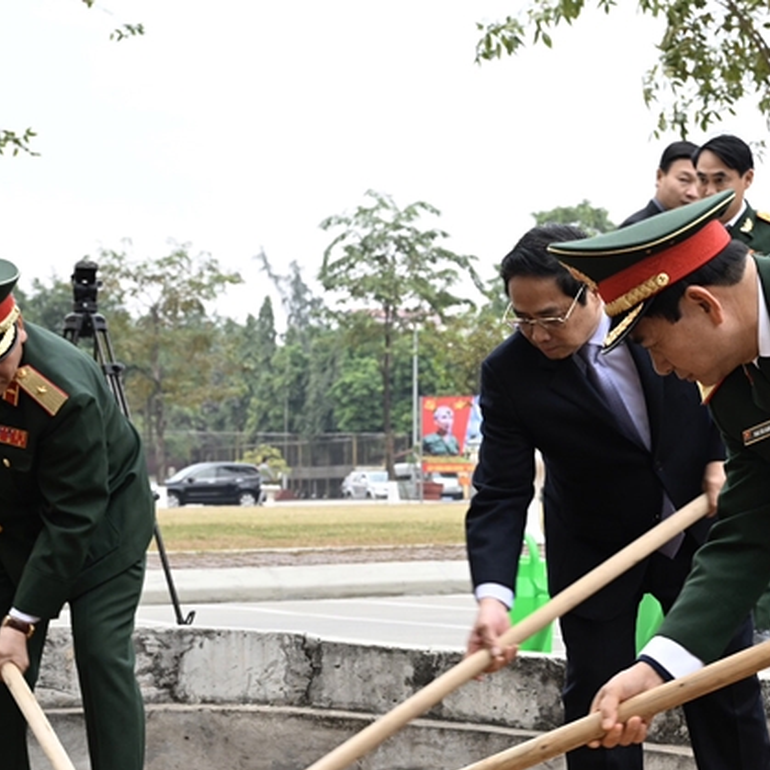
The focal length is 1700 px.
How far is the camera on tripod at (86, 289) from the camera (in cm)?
819.5
